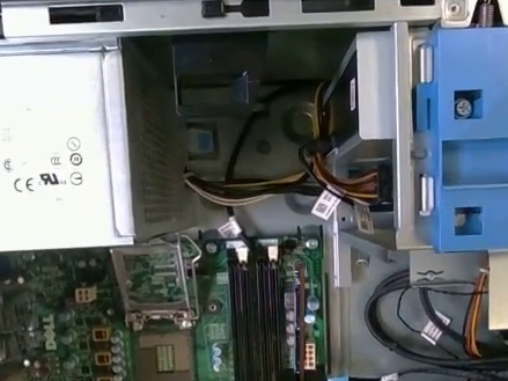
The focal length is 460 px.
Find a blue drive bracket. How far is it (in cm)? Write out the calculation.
Position in the image: (476, 137)
Edges: (477, 28), (477, 250)
Span in pixels = 250 − 28 = 222 px
True span ≈ 8.2 cm
Distance from the camera = focal length × true span / span in pixels = 460 × 8.2 / 222 = 17.0 cm
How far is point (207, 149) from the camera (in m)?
0.33
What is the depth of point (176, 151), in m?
0.28
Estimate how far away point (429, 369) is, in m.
0.34
